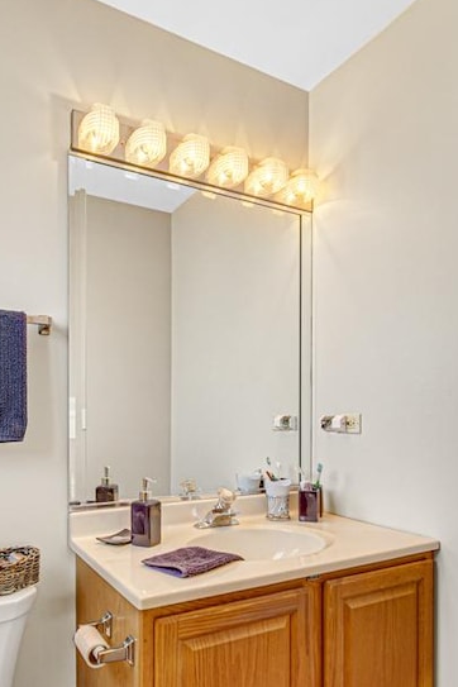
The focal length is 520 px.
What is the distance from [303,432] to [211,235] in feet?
2.73

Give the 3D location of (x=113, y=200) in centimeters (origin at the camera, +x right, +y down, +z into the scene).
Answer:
(-38, -45, 175)

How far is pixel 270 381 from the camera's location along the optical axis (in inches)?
80.4

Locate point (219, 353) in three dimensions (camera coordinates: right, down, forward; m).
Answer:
(-0.04, 0.05, 1.95)

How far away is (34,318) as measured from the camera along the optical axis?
148cm

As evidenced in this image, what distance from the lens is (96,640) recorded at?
3.49ft

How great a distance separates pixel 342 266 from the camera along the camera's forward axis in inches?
79.2

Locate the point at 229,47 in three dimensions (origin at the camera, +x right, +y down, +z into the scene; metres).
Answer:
(0.00, -1.03, 2.01)

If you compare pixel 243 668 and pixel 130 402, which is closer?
pixel 243 668

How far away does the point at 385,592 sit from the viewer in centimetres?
139

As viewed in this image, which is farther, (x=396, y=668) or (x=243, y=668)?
(x=396, y=668)

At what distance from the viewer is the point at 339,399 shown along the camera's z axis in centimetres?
195

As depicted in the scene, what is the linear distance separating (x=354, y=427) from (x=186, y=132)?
3.93 ft

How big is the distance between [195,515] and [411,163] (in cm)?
136

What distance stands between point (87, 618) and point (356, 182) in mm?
1717

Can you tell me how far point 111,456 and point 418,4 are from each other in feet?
5.67

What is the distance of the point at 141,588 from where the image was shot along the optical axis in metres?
1.03

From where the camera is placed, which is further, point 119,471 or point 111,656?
point 119,471

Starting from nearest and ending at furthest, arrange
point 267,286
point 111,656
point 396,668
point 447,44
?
1. point 111,656
2. point 396,668
3. point 447,44
4. point 267,286

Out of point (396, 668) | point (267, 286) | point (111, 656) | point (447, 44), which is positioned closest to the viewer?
point (111, 656)

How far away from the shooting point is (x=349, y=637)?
4.28 ft

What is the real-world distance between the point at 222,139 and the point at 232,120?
88mm

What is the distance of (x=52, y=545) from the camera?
4.76 feet
